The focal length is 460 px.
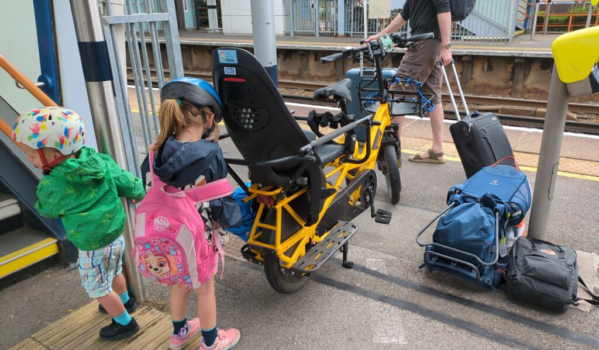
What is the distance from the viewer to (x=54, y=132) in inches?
85.3

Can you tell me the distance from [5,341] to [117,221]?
1058 millimetres

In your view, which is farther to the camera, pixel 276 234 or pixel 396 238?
pixel 396 238

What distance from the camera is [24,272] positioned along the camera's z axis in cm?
321

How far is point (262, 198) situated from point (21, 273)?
1839 millimetres

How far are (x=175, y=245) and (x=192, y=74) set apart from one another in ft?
43.2

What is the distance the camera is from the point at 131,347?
258 cm

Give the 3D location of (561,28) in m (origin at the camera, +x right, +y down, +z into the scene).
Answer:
(10.60, -5.91, 18.59)

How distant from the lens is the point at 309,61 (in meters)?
14.8

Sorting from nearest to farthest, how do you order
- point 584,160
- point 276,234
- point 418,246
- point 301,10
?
point 276,234
point 418,246
point 584,160
point 301,10

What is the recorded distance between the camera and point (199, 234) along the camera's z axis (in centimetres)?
224

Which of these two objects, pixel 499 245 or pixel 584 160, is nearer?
pixel 499 245

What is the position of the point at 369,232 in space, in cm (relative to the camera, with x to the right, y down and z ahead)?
(61, 50, 400)

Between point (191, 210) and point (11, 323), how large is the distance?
5.13ft

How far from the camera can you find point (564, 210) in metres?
4.25

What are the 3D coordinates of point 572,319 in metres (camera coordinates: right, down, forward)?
(1.68, 0.89, 2.83)

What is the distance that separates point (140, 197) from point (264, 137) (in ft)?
2.53

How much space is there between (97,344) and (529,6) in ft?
63.0

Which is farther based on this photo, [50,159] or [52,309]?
[52,309]

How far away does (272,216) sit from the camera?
2812mm

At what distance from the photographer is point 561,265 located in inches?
115

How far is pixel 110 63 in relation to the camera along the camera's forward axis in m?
2.53

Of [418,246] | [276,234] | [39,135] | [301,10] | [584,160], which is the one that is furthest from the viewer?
[301,10]
